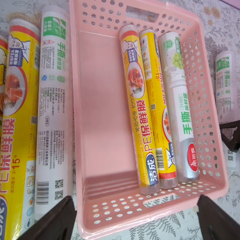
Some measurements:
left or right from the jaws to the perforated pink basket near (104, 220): Left
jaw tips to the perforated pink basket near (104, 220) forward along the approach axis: 42 millimeters
